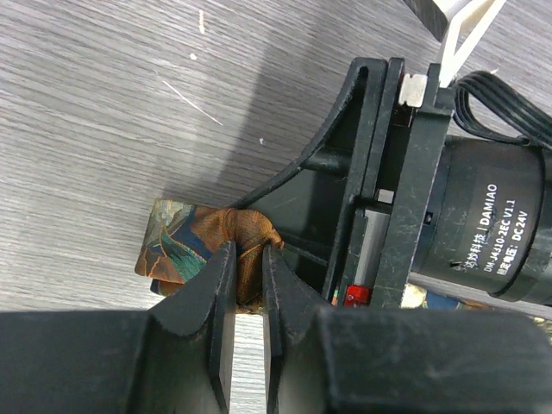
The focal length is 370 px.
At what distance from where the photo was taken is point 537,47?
0.867 feet

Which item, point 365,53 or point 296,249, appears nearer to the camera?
point 296,249

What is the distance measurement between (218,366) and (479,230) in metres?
0.096

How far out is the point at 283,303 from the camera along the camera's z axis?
0.087 metres

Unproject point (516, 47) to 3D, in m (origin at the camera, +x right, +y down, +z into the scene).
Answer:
(0.160, -0.106, 0.258)

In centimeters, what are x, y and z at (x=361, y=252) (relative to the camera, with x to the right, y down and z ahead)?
(3.0, 1.6, 13.3)

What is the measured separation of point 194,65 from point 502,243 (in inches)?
6.13

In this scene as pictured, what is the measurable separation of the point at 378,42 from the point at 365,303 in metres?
0.159

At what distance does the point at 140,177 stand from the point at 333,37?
0.432 ft

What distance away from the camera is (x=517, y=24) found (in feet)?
0.837

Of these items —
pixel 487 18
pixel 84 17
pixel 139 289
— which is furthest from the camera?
pixel 139 289

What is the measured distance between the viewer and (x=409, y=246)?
0.404ft

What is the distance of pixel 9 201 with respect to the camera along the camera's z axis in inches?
6.58

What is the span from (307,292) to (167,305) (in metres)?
0.034

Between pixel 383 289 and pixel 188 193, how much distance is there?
11.3 cm

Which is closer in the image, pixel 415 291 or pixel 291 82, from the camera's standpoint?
pixel 291 82

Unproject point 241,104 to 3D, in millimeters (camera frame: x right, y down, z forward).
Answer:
(-19, -55, 199)

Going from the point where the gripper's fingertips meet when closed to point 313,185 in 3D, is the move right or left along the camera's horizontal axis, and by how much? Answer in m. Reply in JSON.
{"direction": "right", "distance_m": 0.027}

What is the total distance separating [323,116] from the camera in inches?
8.52

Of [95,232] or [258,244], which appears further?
[95,232]

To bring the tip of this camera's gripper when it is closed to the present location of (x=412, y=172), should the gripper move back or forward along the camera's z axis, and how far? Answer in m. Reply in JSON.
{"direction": "back", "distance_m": 0.030}

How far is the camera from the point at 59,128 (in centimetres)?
17.0

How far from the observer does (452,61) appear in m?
0.122

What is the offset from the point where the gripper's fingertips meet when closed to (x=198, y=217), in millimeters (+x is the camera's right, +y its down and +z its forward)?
(-21, -14, 7)

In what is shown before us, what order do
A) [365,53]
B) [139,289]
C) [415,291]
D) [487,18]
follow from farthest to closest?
[415,291] > [365,53] > [139,289] > [487,18]

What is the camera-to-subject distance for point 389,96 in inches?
4.95

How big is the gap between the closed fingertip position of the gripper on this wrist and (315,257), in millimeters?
27
